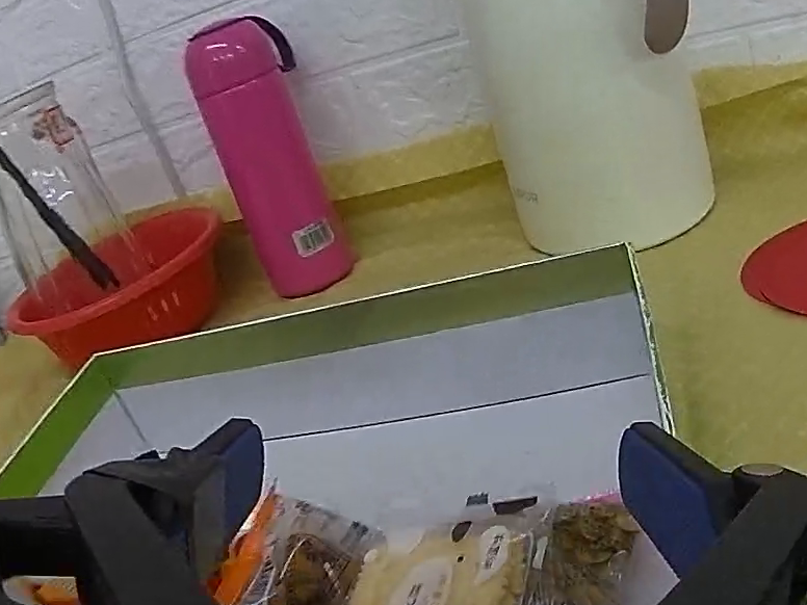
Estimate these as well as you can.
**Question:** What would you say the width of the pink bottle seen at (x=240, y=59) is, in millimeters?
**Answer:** ~62 mm.

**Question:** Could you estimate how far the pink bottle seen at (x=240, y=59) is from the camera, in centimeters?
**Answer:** ~48.7 cm.

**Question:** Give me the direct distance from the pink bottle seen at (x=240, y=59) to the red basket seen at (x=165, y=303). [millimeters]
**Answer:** ~171 mm.

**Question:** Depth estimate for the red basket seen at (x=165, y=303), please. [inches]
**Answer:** ~19.8 in.

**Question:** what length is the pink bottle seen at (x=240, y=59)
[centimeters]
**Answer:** ~19.6 cm.

